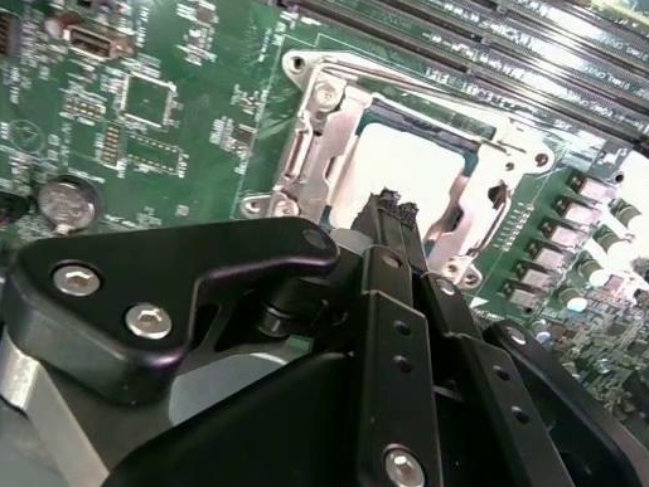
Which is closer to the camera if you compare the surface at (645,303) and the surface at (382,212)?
The surface at (382,212).
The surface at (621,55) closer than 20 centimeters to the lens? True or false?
True.
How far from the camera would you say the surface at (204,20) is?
About 16.4 centimeters.
